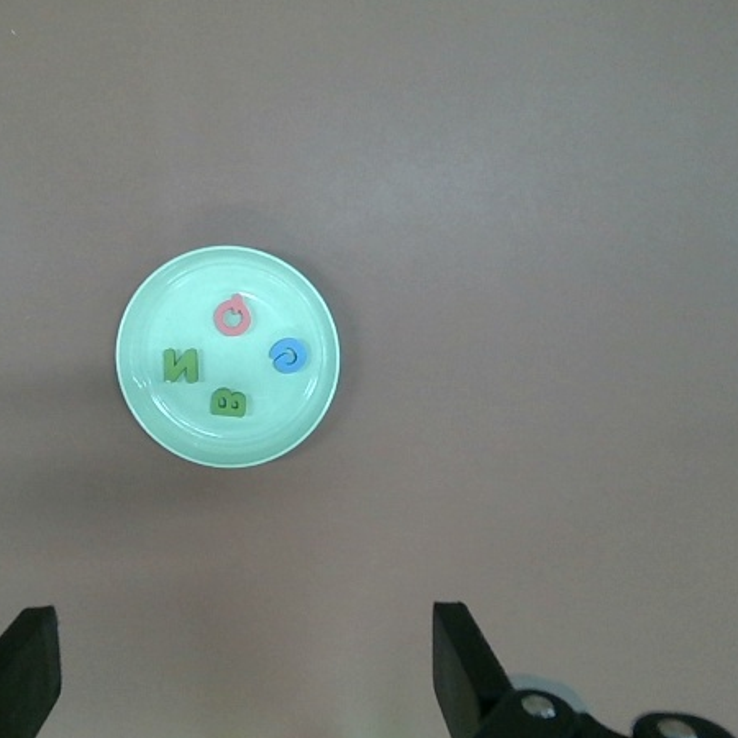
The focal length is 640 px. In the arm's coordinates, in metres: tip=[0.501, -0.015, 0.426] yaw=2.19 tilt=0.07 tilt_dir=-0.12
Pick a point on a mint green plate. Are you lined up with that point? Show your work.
Mint green plate: at (227, 341)
Where the gripper would land: (291, 374)
Error right in the picture ≈ -0.059 m
Error up in the picture ≈ 0.030 m
Picture right, in the arm's axes = (cos(yaw), sin(yaw)) = (cos(2.19), sin(2.19)) = (-0.580, 0.814)
Picture up, in the arm's axes = (-sin(yaw), cos(yaw)) = (-0.814, -0.580)
Move = error right · picture right + error up · picture up = -0.059 · (-0.580, 0.814) + 0.030 · (-0.814, -0.580) = (0.010, -0.065) m
Target = tip + move = (0.501, -0.015) + (0.010, -0.065) = (0.511, -0.080) m
Distance to move = √(0.010² + (-0.065)²) = 0.066 m
Lined up (within 0.02 m)? 0.066 ≥ 0.02, so no
